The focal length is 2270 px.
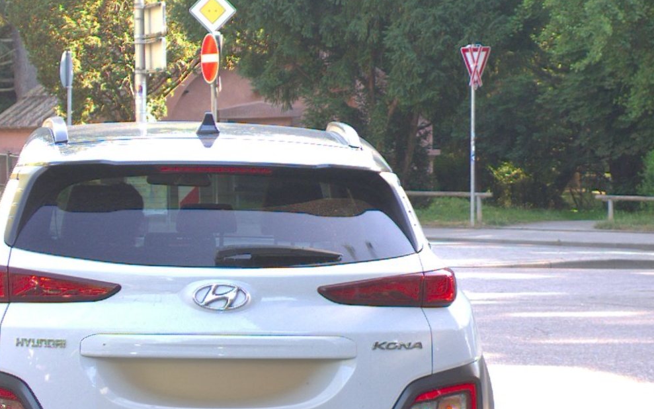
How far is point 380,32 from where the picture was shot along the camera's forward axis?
40656 mm

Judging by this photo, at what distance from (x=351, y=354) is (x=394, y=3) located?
114ft

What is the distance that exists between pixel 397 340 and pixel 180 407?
651mm

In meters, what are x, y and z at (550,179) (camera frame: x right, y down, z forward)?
(7.28, -0.80, 73.89)

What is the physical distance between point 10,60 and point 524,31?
32.8 meters

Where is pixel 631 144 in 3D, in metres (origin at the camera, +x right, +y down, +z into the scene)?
(8.55, -1.67, 63.59)

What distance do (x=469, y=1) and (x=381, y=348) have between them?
113 feet

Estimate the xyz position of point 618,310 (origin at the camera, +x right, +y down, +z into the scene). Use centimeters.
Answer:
(265, 96, 2063)

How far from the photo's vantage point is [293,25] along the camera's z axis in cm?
4212

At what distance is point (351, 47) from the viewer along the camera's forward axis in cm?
4429

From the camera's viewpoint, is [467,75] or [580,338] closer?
[580,338]

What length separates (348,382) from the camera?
639 cm

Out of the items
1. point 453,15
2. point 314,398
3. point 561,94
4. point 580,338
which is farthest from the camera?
point 561,94

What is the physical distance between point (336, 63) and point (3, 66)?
26070mm

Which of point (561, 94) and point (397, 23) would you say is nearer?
point (397, 23)

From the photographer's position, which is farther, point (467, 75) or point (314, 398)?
point (467, 75)

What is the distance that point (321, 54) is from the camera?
43.9 m

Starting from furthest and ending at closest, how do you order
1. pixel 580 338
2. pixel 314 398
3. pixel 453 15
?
pixel 453 15
pixel 580 338
pixel 314 398

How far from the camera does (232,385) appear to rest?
633 cm

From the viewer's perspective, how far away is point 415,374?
6.42 m

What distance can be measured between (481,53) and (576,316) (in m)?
19.3

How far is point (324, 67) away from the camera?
44.0 meters

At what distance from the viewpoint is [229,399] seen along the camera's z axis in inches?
248
